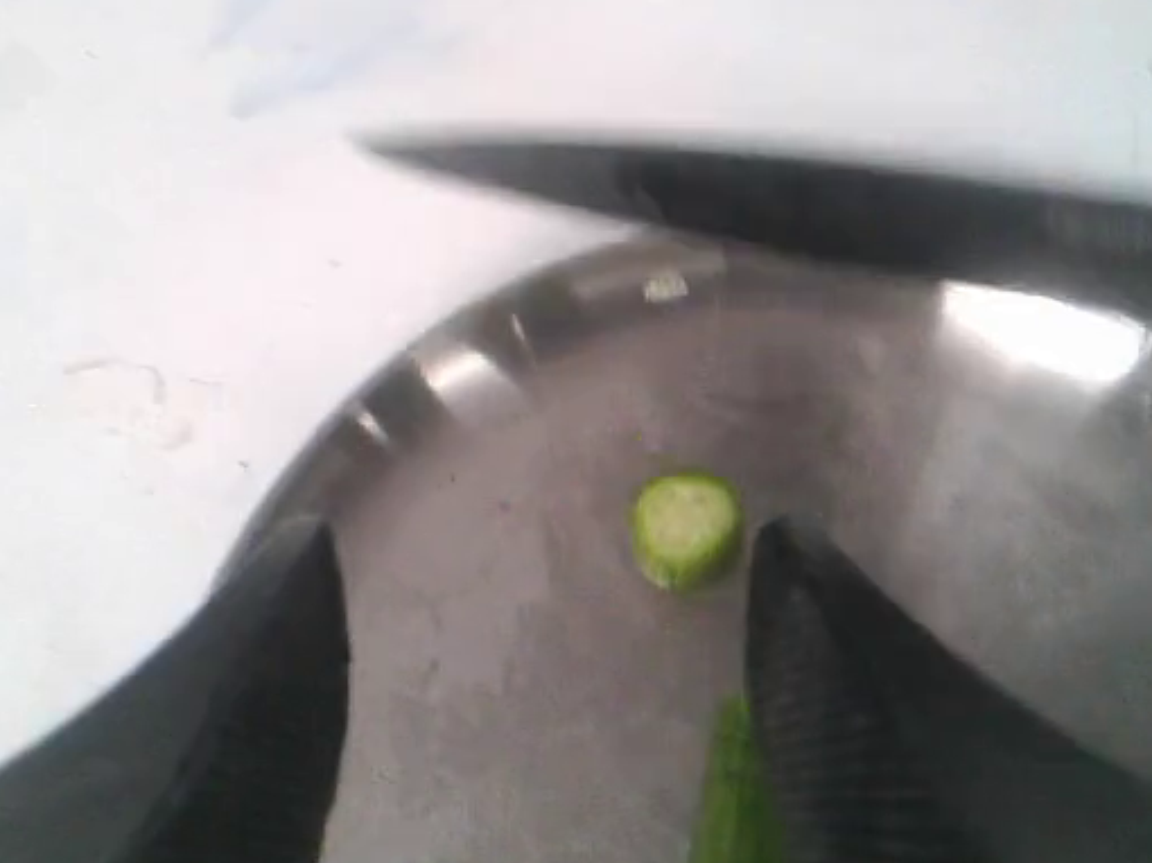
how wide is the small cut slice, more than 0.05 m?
No.
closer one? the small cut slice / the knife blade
The small cut slice.
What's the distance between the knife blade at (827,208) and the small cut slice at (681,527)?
Roughly 0.093 m.
